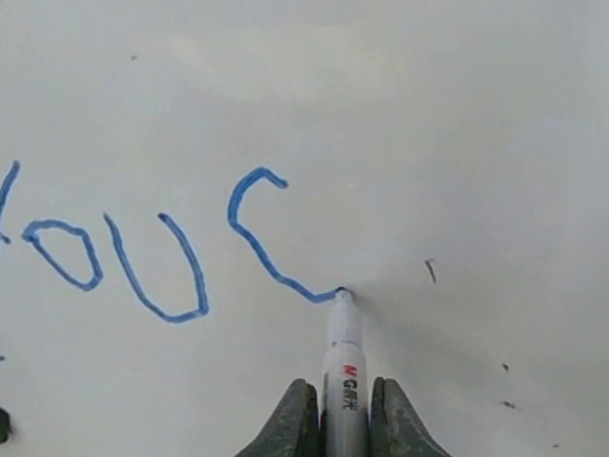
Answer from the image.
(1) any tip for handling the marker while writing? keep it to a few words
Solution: grip firmly, press the tip lightly
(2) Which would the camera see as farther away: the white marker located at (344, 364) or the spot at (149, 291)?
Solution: the spot at (149, 291)
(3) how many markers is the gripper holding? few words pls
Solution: just one
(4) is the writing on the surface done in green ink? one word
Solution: No
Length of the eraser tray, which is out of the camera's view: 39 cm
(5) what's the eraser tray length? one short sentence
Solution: The eraser tray is 39 cm long.
